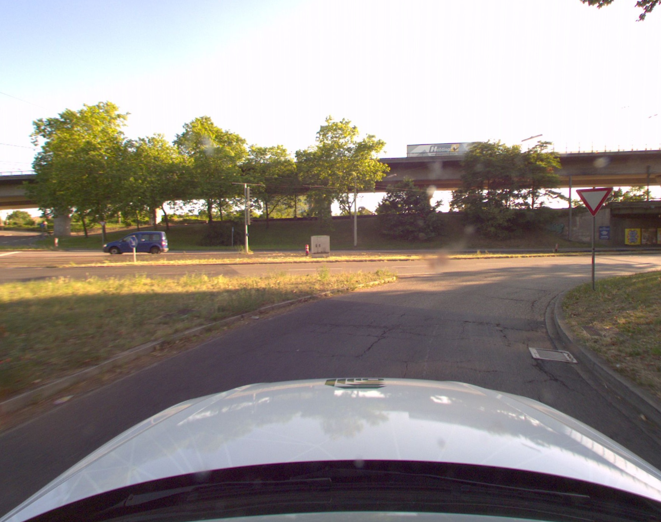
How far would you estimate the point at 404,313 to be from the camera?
7.74 m

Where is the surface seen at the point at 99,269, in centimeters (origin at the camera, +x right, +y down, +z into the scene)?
(-1052, 33, 1716)

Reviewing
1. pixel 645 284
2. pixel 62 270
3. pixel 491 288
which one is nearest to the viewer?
pixel 645 284

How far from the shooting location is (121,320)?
6241 mm

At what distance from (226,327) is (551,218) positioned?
60506 millimetres

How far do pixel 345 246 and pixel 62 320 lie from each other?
143 feet

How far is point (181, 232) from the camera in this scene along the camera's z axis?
60475 millimetres

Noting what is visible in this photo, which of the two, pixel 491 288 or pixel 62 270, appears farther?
pixel 62 270

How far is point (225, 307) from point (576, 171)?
71.5 metres

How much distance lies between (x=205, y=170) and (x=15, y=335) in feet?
144

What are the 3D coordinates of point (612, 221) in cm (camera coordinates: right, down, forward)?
(4292, -602, 5228)

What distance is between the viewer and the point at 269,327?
657 cm

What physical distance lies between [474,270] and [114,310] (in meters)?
15.7

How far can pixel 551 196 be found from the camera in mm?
52481

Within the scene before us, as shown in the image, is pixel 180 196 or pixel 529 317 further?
pixel 180 196

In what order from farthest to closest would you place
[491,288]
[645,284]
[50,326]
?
[491,288]
[645,284]
[50,326]

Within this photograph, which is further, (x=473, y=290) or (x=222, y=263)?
(x=222, y=263)

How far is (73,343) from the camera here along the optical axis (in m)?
4.48

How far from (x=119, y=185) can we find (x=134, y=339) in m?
42.1

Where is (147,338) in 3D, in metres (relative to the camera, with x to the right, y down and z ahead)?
(-2.56, 1.06, 5.31)

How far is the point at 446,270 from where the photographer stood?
17789 millimetres

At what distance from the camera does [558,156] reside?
188 ft

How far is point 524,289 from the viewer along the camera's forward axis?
11.5 metres
